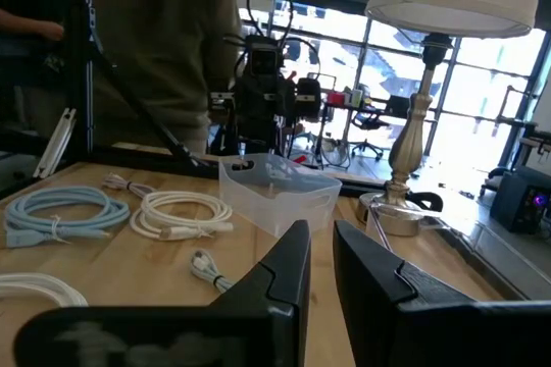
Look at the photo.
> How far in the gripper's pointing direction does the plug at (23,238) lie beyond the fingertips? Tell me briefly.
Roughly 0.239 m ahead of the tips.
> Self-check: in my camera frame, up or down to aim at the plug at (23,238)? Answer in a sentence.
I'd say down.
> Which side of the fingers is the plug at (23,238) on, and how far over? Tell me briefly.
Around 0.330 m to the left.
